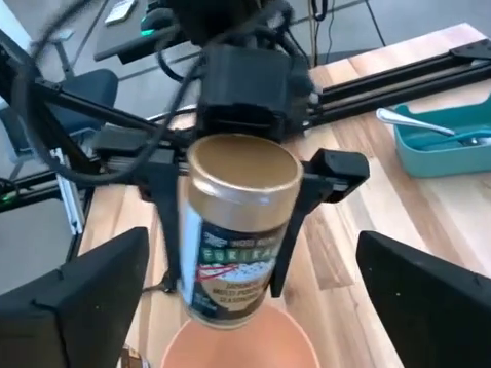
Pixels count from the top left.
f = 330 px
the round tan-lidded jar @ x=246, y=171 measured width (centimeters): 6
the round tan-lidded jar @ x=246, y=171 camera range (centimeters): 17
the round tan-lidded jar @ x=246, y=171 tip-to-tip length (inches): 5
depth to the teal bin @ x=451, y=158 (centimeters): 41
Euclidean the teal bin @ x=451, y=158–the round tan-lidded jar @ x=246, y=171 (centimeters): 36
